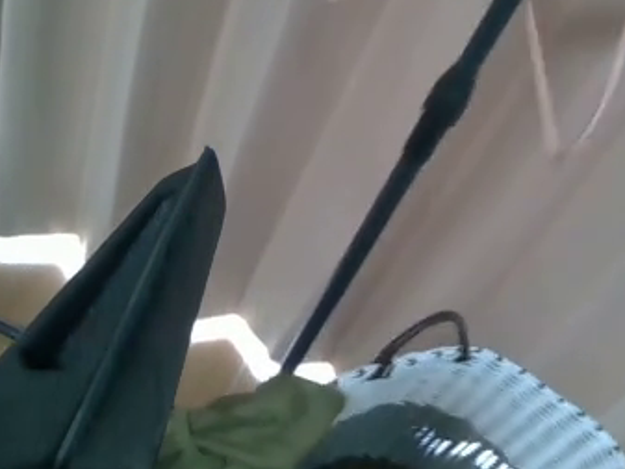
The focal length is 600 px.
- camera-to-spot at (273, 449) distance (millimeters): 558
- depth of the spot at (58, 253) (millimeters): 1122
- the spot at (401, 17) distance from viewpoint (millimeters): 706
- depth at the spot at (585, 41) (millimeters): 673
- depth of the spot at (612, 267) (millimeters): 893
- farther from viewpoint the spot at (204, 342) vs the spot at (364, 197): spot at (204, 342)
- the spot at (204, 342) → the spot at (585, 41) length (millimeters): 798
